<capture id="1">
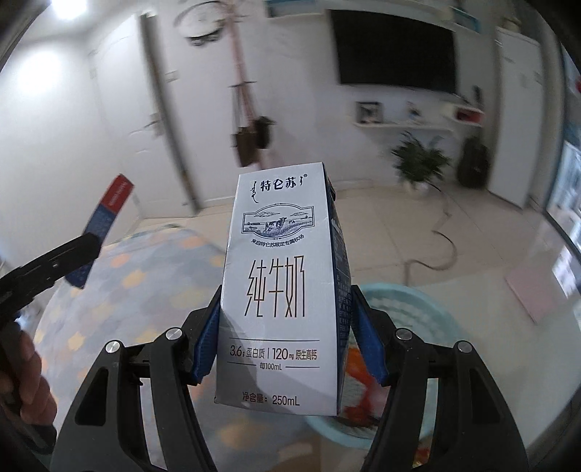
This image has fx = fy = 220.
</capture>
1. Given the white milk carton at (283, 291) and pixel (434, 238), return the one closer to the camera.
the white milk carton at (283, 291)
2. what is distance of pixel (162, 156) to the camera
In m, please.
roughly 1.58m
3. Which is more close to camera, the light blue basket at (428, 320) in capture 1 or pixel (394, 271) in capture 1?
the light blue basket at (428, 320) in capture 1
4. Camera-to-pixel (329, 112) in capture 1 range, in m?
roughly 1.47m
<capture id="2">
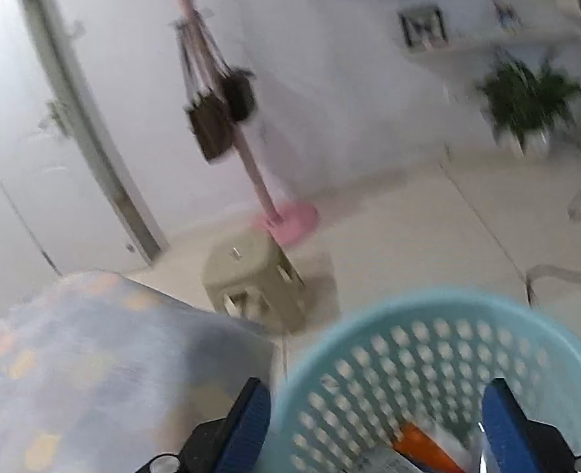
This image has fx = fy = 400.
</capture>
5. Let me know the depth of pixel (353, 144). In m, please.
roughly 1.82m
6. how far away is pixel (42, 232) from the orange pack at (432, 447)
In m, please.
roughly 2.29m
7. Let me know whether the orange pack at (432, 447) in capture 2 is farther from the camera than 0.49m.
no
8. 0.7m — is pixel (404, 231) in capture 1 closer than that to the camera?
no
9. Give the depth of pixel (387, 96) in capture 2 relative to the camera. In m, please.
roughly 1.68m
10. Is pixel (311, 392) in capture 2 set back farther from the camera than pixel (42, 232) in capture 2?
no
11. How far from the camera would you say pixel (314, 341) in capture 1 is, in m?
roughly 0.09m
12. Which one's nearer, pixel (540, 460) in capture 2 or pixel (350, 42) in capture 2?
pixel (540, 460) in capture 2
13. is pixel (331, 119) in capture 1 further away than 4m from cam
no
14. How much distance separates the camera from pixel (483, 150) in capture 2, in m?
roughly 1.77m
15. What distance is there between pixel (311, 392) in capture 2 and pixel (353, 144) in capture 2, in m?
roughly 1.62m
